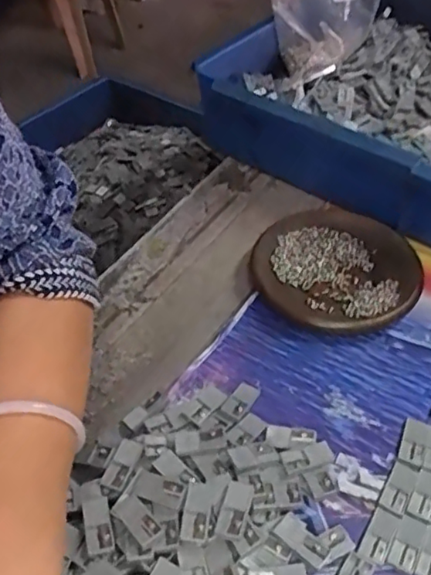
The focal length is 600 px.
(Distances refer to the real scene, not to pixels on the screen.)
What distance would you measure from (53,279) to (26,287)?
1.6 cm

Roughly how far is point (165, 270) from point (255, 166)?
0.466 feet

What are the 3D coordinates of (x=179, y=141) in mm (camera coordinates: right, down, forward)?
(-47, -189, 776)

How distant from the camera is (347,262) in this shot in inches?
17.04

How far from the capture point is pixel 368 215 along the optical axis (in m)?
0.454

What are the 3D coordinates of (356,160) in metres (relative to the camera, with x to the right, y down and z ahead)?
(0.098, -0.089, 0.419)

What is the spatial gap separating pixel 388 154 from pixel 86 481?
278 mm

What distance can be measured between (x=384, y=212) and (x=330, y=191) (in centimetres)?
4.8

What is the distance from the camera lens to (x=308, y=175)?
0.470 m

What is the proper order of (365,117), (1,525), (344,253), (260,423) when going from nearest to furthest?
(1,525) → (260,423) → (344,253) → (365,117)

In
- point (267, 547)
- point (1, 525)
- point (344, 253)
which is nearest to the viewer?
point (1, 525)

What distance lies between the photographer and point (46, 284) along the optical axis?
0.320 meters

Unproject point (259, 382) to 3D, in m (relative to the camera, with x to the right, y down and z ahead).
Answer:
(0.028, 0.059, 0.372)

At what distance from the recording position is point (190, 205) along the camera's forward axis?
0.495 meters

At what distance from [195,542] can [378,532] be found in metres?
0.093

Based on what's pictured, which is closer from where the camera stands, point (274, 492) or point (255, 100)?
point (274, 492)

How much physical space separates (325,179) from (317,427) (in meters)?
0.198

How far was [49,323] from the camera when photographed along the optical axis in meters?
0.319

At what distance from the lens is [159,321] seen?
41.0 cm

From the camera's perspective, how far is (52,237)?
325 mm

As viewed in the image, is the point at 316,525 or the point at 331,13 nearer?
the point at 316,525

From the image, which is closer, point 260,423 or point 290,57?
point 260,423

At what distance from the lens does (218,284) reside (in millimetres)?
435
